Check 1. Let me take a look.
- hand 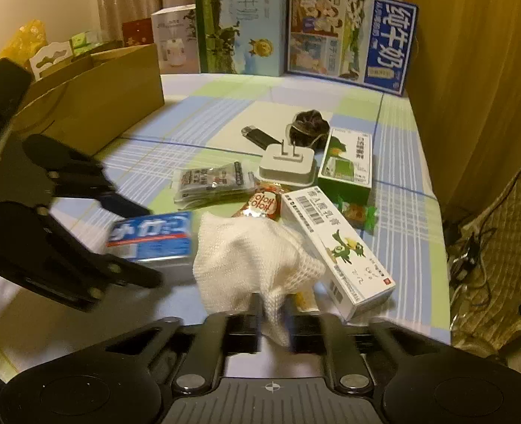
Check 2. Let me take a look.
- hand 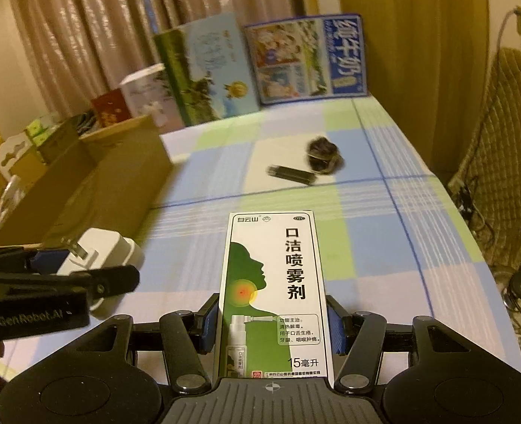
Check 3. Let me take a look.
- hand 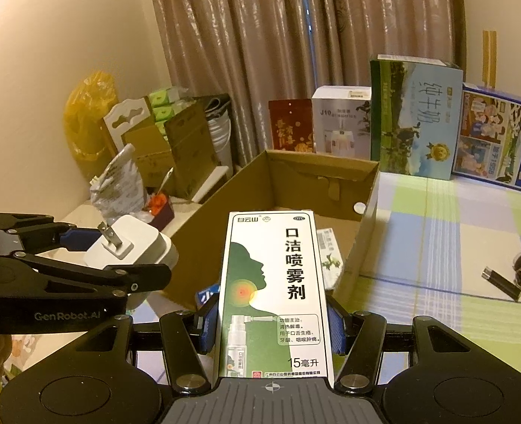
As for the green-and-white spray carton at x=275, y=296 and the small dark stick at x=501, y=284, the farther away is the small dark stick.
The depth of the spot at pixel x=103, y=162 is 135.3 centimeters.
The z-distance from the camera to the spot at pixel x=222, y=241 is 43.9 centimeters.
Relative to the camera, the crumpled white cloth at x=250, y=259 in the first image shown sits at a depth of 13.9 centimeters.
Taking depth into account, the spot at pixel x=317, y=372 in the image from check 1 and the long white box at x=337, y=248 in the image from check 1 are 9.5 centimeters apart.
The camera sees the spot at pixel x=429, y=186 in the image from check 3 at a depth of 55.2 centimeters.
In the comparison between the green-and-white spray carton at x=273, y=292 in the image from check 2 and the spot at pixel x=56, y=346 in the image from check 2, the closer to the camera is the green-and-white spray carton at x=273, y=292 in the image from check 2.
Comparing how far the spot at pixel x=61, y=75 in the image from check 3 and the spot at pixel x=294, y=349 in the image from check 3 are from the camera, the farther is the spot at pixel x=61, y=75 in the image from check 3.
